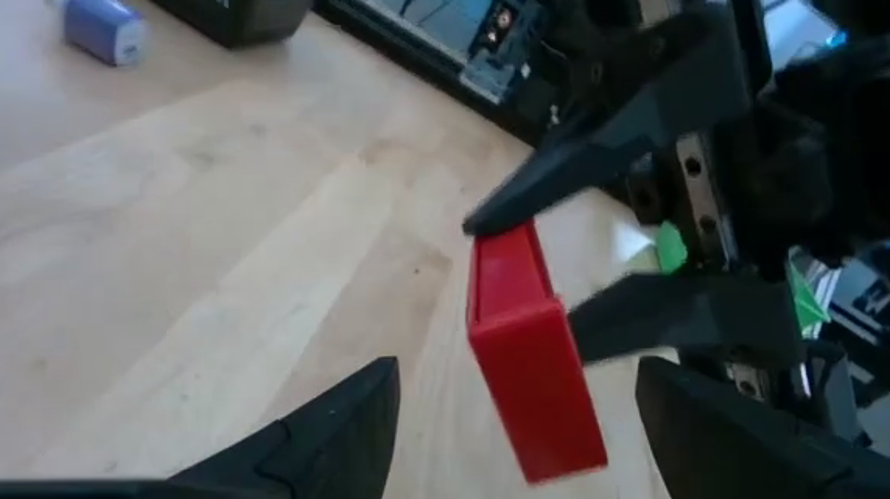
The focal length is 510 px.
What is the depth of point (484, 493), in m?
0.204
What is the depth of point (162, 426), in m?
0.161
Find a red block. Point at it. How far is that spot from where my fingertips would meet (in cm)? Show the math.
Where the fingertips would meet: at (515, 373), depth ≈ 11.0 cm
Red block: at (522, 341), depth ≈ 7.2 cm
Ahead = object depth − fingertip depth = 7.2 − 11.0 = -3.8 cm
Right of the fingertips ≈ -0.3 cm
Down from the fingertips ≈ -1.1 cm
Distance = √(ahead² + right² + down²) = √((-3.8)² + (-0.3)² + (-1.1)²) = 4.0 cm
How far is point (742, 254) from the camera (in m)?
0.154
